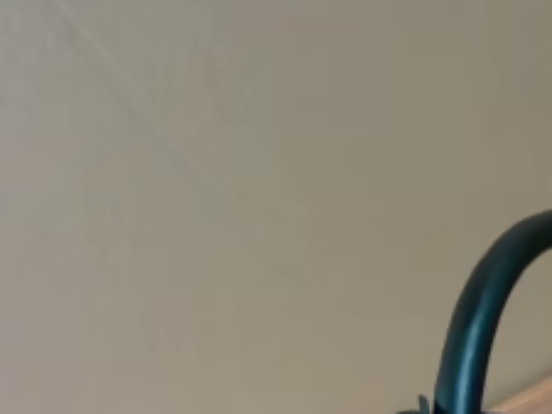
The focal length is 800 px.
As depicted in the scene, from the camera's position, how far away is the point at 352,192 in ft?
1.532

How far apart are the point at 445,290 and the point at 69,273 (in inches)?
8.85

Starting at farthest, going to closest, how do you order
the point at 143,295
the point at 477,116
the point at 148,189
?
the point at 143,295, the point at 148,189, the point at 477,116

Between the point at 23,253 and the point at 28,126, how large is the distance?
8.4cm

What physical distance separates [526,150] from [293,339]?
195 mm

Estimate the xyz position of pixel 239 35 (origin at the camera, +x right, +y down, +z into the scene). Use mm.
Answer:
(-17, -89, 419)

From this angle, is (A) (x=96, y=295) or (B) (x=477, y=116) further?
(A) (x=96, y=295)

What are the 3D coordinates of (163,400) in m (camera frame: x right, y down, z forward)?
(-0.070, 0.127, 0.560)

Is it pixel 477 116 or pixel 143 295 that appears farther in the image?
pixel 143 295

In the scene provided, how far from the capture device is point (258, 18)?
0.413 meters

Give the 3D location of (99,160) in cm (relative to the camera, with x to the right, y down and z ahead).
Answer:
(-9.2, -2.6, 46.4)

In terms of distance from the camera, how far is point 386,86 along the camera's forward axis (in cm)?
42.9

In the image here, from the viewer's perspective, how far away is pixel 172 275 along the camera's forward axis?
0.504m

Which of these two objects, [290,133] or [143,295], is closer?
[290,133]

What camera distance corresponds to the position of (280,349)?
53.3 cm

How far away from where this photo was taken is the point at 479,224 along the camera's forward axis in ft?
1.557

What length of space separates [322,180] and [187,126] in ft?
0.262

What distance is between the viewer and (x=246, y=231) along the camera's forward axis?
0.485 m

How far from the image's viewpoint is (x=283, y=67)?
0.427m

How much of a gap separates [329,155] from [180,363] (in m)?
0.180

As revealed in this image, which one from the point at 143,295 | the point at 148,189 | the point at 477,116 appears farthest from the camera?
the point at 143,295

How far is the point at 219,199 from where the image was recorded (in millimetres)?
474
